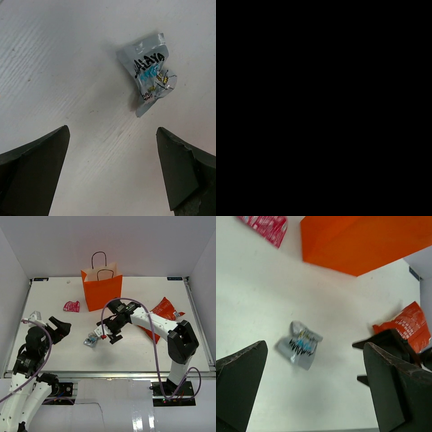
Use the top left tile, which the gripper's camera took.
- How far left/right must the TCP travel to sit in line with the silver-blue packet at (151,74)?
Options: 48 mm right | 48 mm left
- 48 mm right
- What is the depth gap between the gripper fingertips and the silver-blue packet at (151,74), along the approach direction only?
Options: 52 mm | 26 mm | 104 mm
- 104 mm
